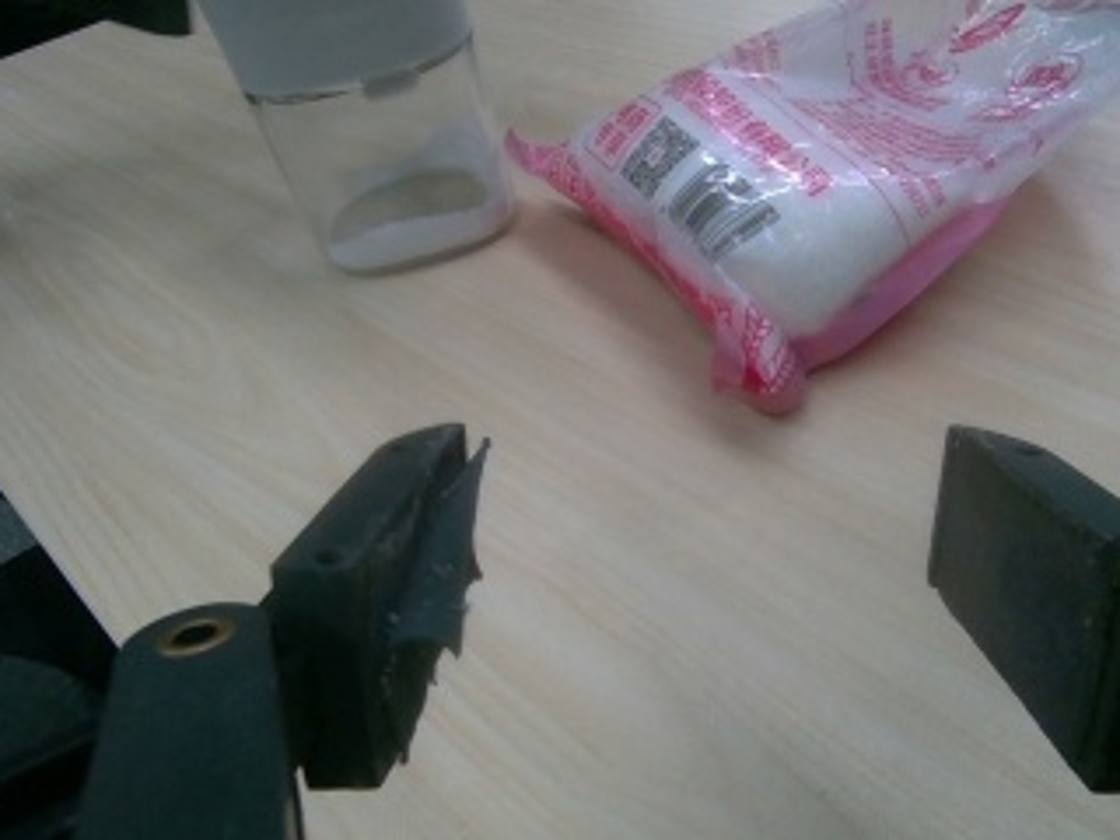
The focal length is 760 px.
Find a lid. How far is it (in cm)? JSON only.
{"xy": [302, 43], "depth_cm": 23.7}
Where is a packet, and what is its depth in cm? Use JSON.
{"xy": [799, 176], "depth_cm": 19.8}
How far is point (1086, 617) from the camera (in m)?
0.072
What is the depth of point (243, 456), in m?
0.223
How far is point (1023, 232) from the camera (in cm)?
24.7
